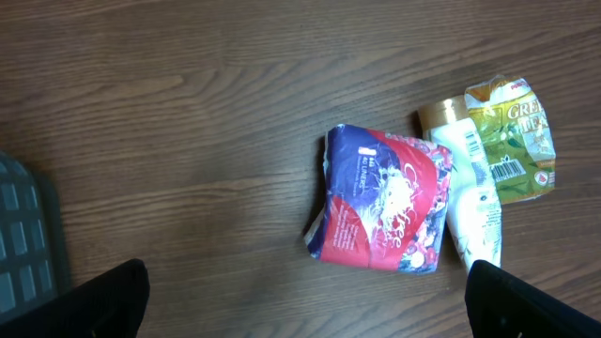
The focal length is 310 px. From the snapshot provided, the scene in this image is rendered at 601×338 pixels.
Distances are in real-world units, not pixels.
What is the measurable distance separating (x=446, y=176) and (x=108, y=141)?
1.155 ft

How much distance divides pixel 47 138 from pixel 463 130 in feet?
1.436

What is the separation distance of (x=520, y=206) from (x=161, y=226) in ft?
1.343

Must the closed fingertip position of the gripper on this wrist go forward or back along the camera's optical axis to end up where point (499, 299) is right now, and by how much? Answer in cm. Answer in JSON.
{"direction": "back", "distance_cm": 1.7}

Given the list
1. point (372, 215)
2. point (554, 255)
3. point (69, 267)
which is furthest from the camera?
point (554, 255)

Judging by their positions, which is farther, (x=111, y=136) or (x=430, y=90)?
(x=430, y=90)

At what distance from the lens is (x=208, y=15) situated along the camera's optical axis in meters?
0.344

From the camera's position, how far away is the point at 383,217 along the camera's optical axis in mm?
280

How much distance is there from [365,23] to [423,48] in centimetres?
7.4

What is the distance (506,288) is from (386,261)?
21.8cm

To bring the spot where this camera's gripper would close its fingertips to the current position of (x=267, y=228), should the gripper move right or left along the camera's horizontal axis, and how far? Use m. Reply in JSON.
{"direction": "left", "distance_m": 0.037}

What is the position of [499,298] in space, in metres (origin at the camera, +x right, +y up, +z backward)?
(0.051, -0.033, -0.078)

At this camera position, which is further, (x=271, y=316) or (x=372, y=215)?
(x=271, y=316)

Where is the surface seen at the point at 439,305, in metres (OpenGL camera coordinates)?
(0.156, -0.153, -0.342)

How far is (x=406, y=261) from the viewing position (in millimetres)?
286

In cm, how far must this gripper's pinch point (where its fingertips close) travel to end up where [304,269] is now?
24.9

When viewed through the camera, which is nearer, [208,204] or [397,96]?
[208,204]

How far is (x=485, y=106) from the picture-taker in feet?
1.040

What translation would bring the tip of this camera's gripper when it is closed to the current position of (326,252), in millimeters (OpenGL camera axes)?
(24, -42, -187)

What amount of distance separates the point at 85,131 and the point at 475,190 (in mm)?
414

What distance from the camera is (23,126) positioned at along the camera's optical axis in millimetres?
320

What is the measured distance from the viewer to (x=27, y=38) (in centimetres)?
32.7

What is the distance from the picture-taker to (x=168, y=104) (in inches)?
13.12

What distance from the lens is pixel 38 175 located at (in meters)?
0.312

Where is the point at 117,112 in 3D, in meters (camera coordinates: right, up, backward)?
(-0.200, 0.063, -0.328)

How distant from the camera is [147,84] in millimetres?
333

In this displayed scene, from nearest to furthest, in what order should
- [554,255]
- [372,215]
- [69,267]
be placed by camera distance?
[372,215] < [69,267] < [554,255]
